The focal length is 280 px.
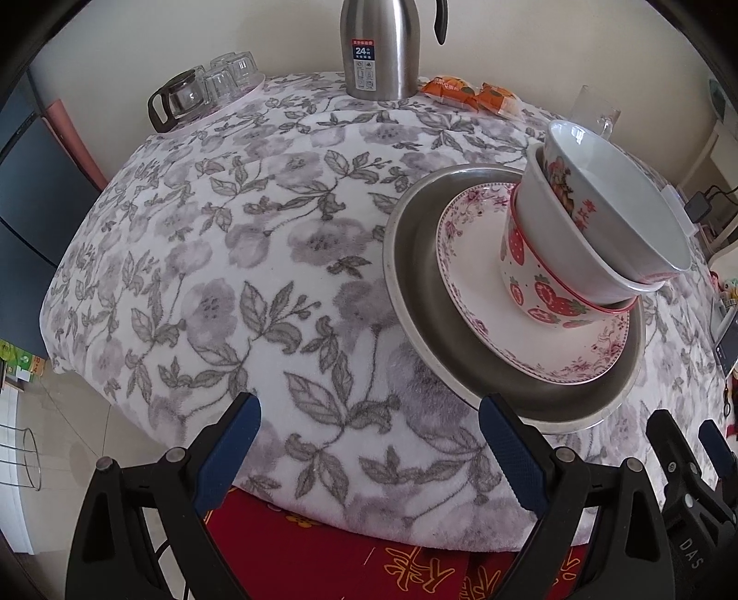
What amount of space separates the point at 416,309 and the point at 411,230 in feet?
0.204

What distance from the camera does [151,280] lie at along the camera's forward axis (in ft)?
0.832

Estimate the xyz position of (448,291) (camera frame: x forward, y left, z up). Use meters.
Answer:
(0.167, -0.049, 0.016)

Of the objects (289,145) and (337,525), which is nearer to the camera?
(337,525)

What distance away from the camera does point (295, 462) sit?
187mm

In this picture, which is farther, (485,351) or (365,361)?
(365,361)

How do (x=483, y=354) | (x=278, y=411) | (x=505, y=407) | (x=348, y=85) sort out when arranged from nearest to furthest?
(x=505, y=407), (x=483, y=354), (x=278, y=411), (x=348, y=85)

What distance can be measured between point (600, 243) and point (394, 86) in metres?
0.422

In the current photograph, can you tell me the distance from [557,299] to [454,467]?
13.6 cm

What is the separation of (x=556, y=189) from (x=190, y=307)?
302mm

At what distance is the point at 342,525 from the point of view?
16.6cm

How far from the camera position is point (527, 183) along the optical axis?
0.127m

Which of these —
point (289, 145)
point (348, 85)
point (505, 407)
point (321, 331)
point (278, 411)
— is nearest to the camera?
point (505, 407)

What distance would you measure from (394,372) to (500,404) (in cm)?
11.9

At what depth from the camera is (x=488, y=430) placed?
100 mm

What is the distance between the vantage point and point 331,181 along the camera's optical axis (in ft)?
0.944

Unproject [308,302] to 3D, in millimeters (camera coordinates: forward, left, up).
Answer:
(235, 50, 13)

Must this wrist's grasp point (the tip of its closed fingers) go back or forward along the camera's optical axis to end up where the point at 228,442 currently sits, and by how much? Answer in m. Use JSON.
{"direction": "back", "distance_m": 0.051}

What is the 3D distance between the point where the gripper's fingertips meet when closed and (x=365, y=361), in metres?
0.084

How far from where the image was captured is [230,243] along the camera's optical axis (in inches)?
10.37

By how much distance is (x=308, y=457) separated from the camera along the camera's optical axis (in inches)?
7.39

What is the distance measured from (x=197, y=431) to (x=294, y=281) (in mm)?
159

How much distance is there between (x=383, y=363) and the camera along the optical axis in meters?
0.213

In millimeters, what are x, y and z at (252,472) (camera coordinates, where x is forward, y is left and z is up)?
(183, 90, -120)

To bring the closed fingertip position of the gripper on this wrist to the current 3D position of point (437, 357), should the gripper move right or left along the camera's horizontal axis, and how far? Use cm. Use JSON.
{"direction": "right", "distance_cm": 3.8}

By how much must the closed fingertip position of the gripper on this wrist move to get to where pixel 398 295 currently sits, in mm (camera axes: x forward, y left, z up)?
(36, -18, 48)

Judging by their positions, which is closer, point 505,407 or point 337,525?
point 505,407
